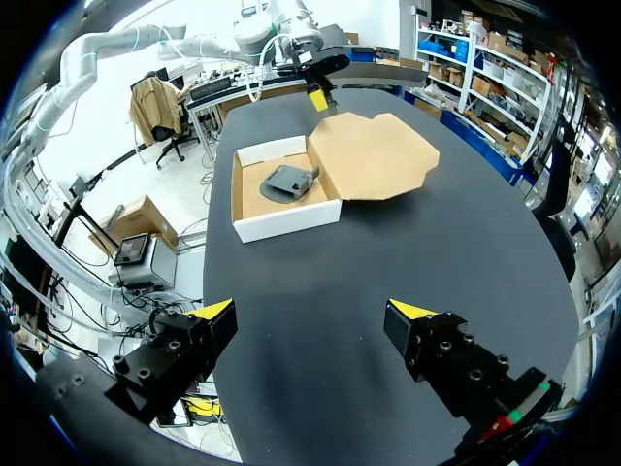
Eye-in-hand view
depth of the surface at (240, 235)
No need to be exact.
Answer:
10 in.
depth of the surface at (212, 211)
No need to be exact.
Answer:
13 in.
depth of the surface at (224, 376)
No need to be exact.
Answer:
7 in.
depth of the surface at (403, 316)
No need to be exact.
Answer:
3 in.
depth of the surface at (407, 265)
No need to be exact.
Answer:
9 in.
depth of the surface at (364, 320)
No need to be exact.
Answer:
8 in.
